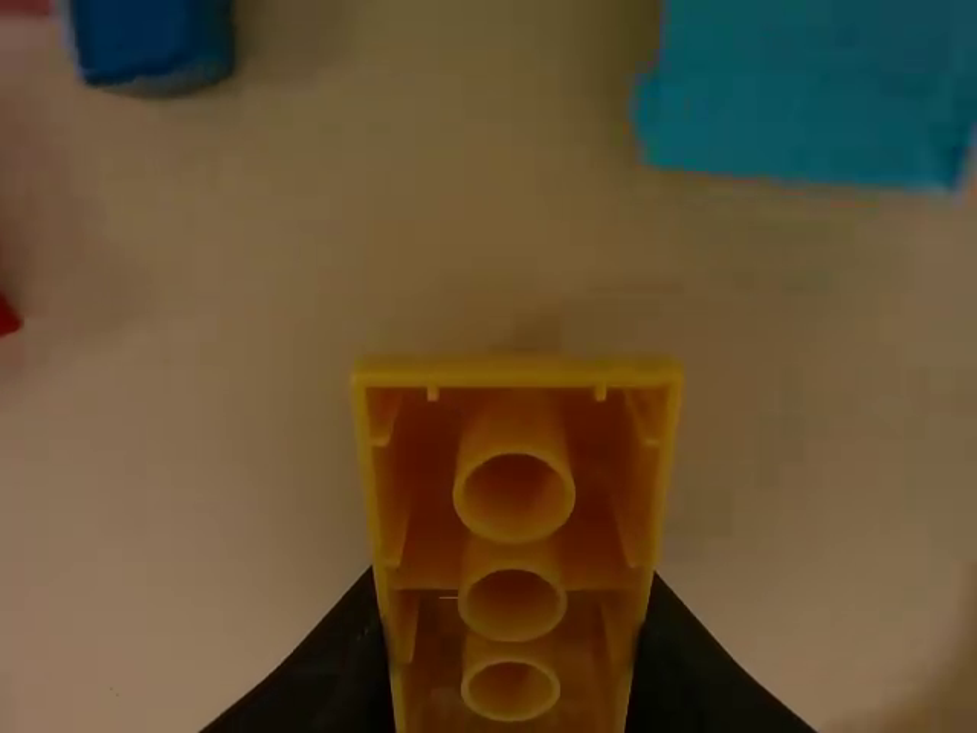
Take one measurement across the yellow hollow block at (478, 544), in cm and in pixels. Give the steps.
Real size: about 3.4 cm
Edges: (373, 544), (658, 544)
Apparent size = 658 - 373 = 285 px
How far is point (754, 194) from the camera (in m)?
0.084
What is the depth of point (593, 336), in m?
0.090
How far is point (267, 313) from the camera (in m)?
0.086
